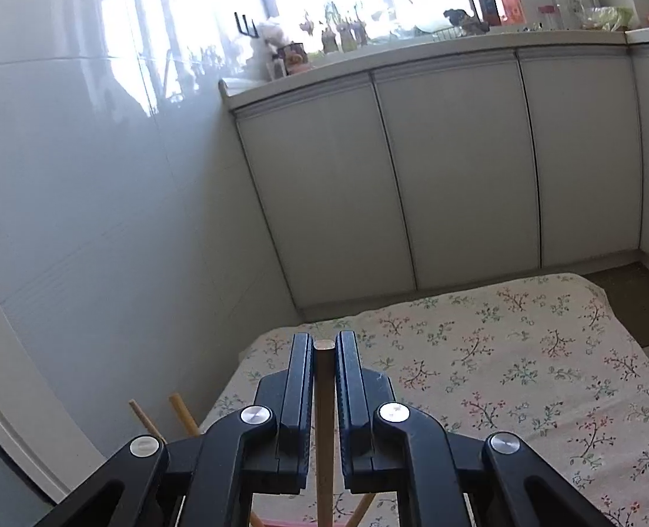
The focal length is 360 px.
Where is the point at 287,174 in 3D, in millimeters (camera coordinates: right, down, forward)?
(-106, -254, 1002)

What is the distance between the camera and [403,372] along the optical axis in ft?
1.538

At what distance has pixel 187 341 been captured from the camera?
0.655 metres

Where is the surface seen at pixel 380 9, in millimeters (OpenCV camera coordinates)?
(240, -1080, 1245)

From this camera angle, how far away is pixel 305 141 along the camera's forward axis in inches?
37.45

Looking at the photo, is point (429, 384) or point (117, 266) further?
point (117, 266)

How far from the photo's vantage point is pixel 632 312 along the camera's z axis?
757 mm

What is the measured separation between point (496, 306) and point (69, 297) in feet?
2.074

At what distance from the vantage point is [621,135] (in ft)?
2.439

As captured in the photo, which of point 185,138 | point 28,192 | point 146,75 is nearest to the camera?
point 28,192

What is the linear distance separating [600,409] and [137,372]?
65.2 cm

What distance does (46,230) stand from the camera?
379 mm

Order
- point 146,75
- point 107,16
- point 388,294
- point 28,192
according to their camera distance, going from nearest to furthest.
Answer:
point 28,192, point 107,16, point 146,75, point 388,294

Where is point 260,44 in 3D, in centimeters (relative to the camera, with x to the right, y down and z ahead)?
(-25.6, -86.3, 122.5)

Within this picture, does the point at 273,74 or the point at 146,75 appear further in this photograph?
the point at 273,74

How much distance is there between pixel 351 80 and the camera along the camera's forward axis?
0.853m

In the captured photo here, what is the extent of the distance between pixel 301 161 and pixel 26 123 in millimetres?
731

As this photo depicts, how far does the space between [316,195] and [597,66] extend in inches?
36.57

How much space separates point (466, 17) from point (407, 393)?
4.161 feet

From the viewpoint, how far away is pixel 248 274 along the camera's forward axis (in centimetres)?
93.3

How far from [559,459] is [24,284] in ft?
2.112

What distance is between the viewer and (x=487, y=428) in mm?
349
